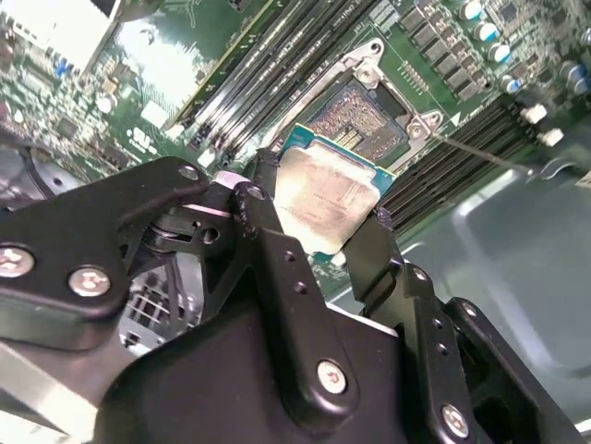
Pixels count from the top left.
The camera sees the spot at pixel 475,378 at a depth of 98mm.
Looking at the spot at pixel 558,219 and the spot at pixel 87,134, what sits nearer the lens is the spot at pixel 558,219.
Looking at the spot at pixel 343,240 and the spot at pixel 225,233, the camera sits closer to the spot at pixel 225,233.
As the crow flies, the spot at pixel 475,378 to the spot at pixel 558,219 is 143mm.
